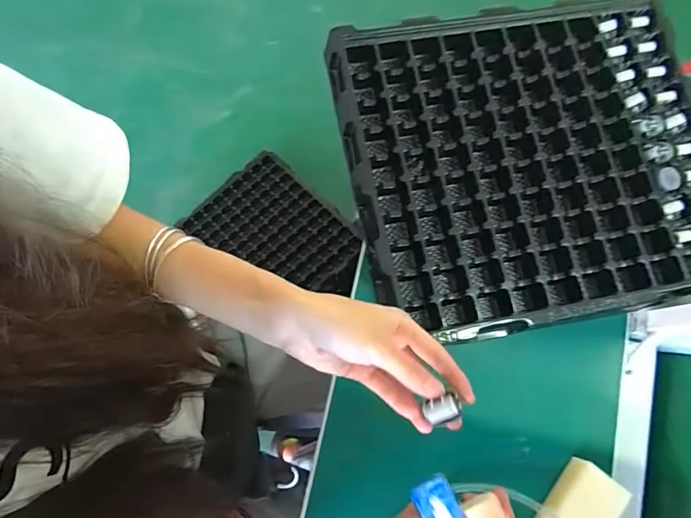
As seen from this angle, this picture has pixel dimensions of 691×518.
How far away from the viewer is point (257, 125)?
129.8 centimetres

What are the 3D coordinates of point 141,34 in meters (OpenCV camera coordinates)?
(-0.652, -0.709, 1.389)

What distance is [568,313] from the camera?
43.3 centimetres

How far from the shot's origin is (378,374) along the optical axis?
1.058 feet

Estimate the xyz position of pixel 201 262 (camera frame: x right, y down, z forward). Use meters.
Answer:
(-0.114, 0.004, 0.330)

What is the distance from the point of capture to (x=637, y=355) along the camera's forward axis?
482 mm

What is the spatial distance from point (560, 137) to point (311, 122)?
0.89 m

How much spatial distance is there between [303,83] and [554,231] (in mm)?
1054

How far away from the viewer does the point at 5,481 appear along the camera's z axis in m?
0.20

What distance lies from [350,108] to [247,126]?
902 mm

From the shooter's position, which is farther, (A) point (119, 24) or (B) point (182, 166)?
(A) point (119, 24)

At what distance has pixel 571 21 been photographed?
53.3 cm

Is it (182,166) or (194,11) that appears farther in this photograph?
(194,11)

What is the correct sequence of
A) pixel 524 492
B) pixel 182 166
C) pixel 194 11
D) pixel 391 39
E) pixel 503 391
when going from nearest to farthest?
pixel 524 492, pixel 503 391, pixel 391 39, pixel 182 166, pixel 194 11

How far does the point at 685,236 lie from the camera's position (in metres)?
0.48

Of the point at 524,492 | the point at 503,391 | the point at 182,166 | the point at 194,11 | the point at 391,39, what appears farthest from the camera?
the point at 194,11

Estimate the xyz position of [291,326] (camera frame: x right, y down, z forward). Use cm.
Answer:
(-3.8, 4.8, 29.3)

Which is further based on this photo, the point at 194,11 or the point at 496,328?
the point at 194,11

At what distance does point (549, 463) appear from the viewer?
42.0 centimetres

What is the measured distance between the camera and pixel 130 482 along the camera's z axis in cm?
37.3

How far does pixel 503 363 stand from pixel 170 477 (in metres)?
0.36

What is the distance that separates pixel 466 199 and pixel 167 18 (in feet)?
4.39

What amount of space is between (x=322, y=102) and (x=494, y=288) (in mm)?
1013
